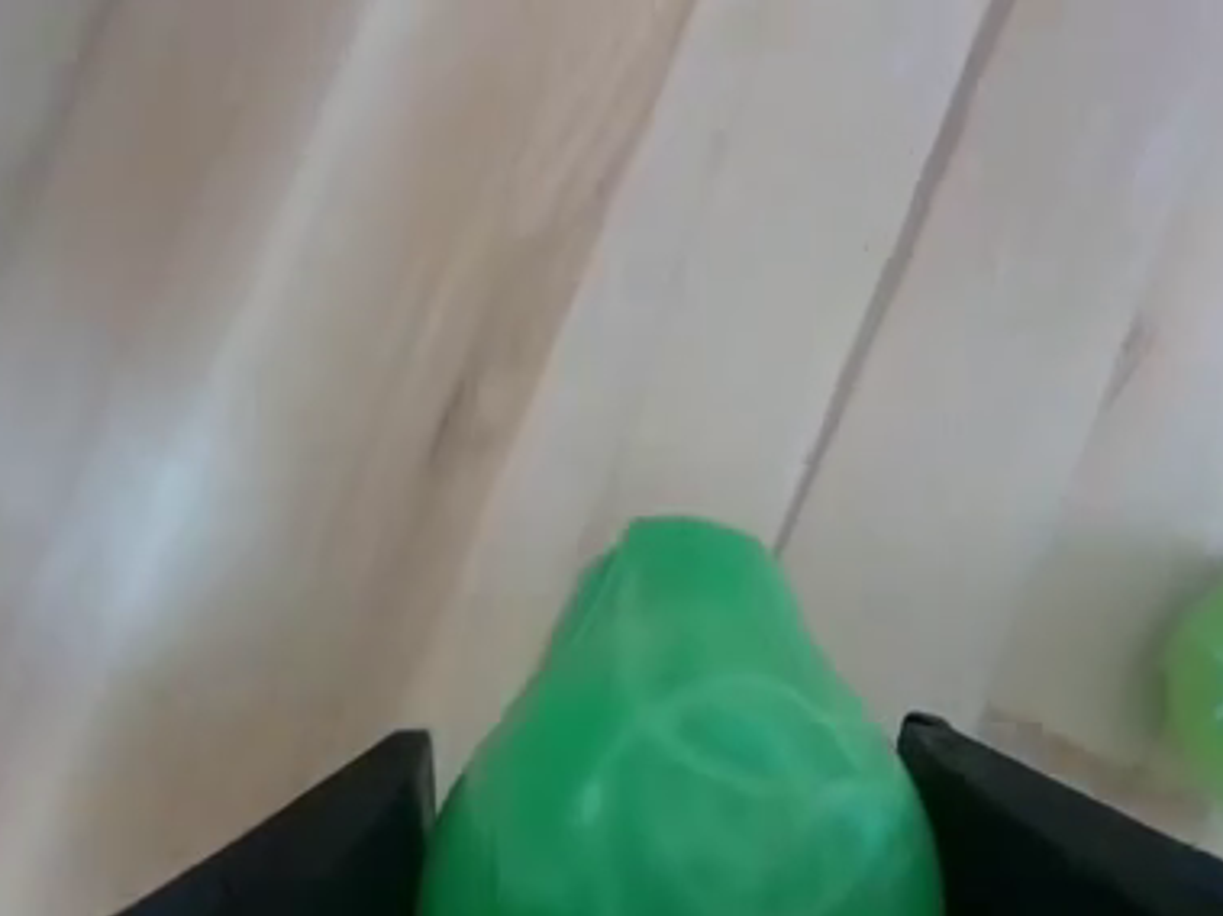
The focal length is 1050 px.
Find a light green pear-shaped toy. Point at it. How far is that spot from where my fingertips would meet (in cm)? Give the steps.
Where the fingertips would meet: at (658, 775), depth: about 11.0 cm
Light green pear-shaped toy: at (672, 859), depth: about 7.2 cm
Forward = object depth - fingertip depth = 7.2 - 11.0 = -3.8 cm
Right of the fingertips: about -0.2 cm
Down from the fingertips: about -0.1 cm
Total distance = sqrt(forward^2 + right^2 + down^2) = sqrt((-3.8)^2 + (-0.2)^2 + (-0.1)^2) = 3.8 cm
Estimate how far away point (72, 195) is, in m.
0.147
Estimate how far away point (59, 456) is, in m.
0.147
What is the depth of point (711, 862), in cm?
7.2
